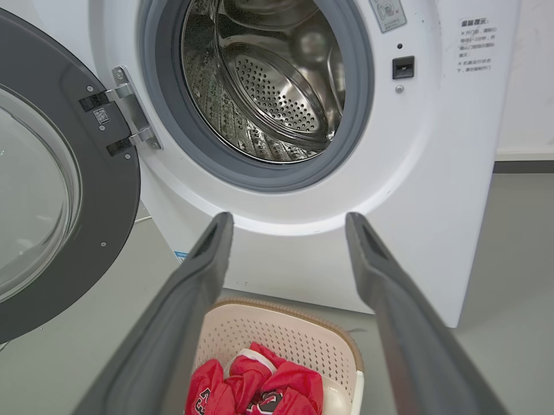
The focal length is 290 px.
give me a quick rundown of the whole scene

A white front-loading washing machine stands on a grey floor with its round door swung open to the left, and the drum looks empty. In front of it is a beige perforated basket holding red fabric with some dark and white markings. Two grey gripper fingers reach in from the bottom of the view.

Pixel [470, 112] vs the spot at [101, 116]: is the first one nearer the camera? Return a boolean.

True

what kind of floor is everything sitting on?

smooth, plain grey floor

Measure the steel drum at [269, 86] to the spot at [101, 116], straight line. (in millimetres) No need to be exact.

Approximately 455 millimeters

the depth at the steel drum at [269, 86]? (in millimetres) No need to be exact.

Approximately 766 millimeters

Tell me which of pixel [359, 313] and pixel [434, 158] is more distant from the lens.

Pixel [359, 313]

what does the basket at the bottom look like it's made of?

beige plastic

